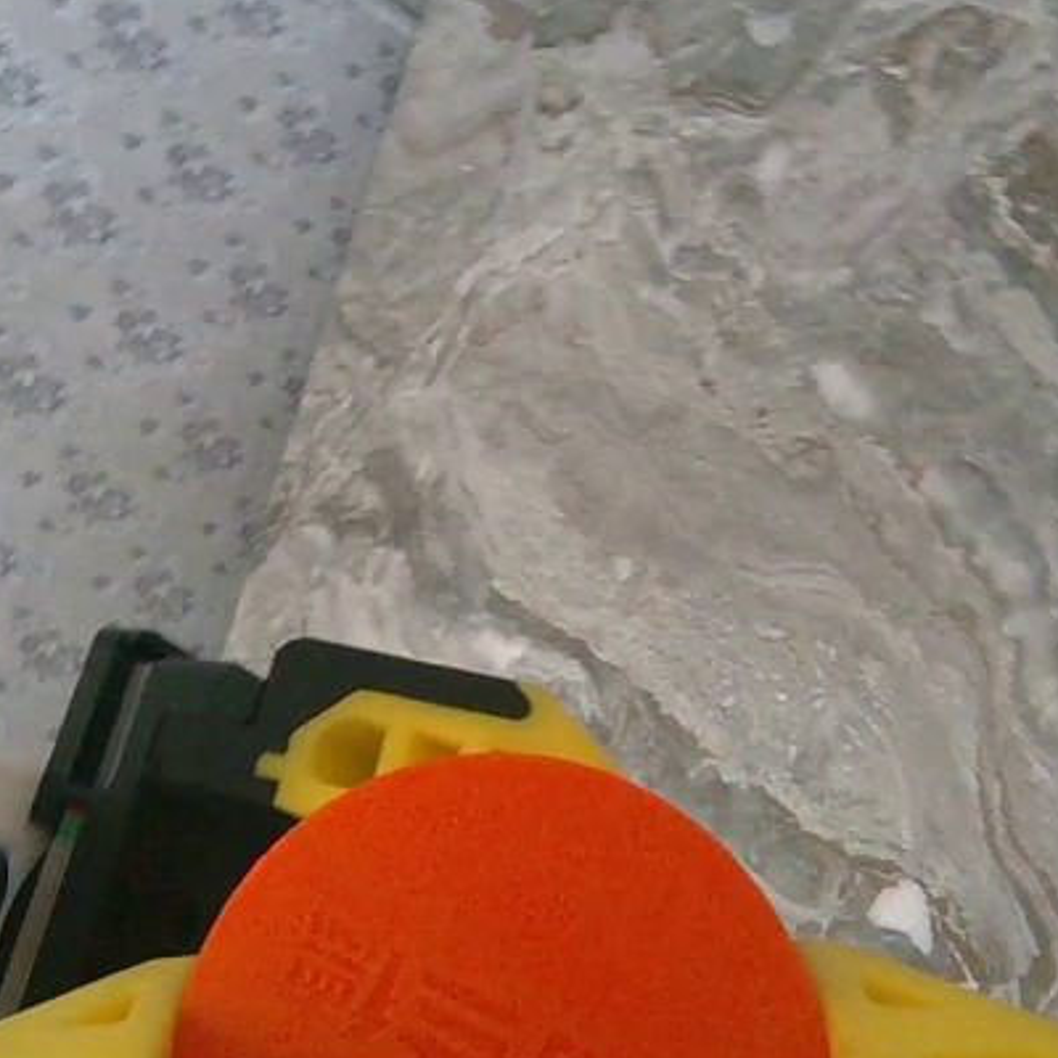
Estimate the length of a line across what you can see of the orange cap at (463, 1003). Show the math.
Physical span ≈ 4.4 cm
Edges: (183, 1003), (818, 1003)
Apparent span = 818 - 183 = 635 px
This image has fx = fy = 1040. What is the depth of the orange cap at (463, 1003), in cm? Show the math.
Distance = focal length × physical span / apparent span = 1040 × 4.4 / 635 = 7.2 cm
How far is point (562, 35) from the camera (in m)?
0.555
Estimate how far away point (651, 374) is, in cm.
44.5
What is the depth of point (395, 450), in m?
0.602
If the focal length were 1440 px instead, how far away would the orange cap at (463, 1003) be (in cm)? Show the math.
Distance = focal length × physical span / apparent span = 1440 × 4.4 / 635 = 10.0 cm
